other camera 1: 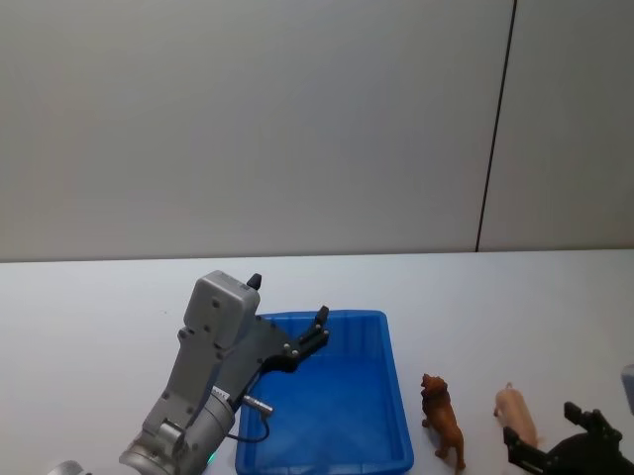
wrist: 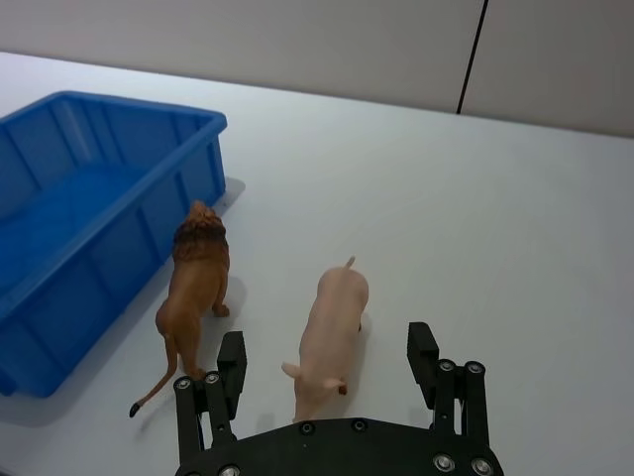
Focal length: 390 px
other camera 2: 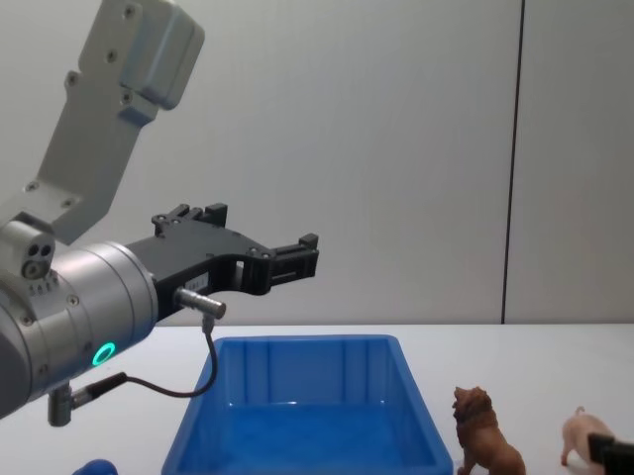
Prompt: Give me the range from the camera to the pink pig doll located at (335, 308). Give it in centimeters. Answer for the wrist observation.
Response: Approximately 20 cm.

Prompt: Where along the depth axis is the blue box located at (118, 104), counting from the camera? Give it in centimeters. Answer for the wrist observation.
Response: Approximately 34 cm.

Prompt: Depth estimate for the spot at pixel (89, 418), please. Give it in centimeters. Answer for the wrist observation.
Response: Approximately 21 cm.

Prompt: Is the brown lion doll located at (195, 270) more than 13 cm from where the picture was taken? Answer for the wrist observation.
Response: Yep.

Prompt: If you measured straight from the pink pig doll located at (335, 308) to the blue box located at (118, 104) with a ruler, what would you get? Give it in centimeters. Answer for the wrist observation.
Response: Approximately 28 cm.

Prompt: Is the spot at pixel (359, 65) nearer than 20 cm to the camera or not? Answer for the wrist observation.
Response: Nope.

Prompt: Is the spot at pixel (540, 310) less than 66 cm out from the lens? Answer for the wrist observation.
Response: Yep.

